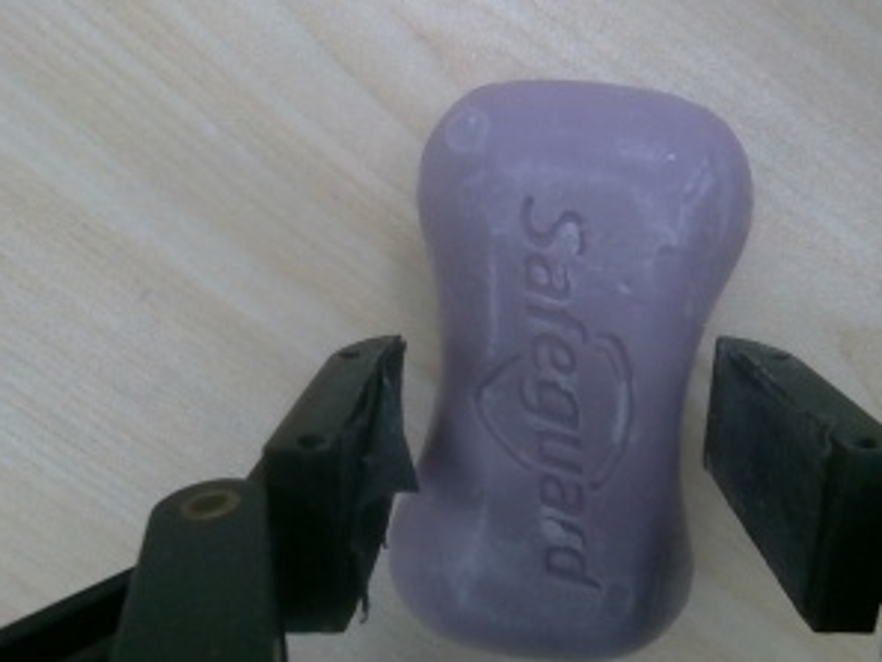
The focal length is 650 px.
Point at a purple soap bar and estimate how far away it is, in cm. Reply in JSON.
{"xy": [589, 188], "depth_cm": 9.2}
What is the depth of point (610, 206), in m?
0.092
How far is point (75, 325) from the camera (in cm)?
12.9
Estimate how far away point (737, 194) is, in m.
0.081
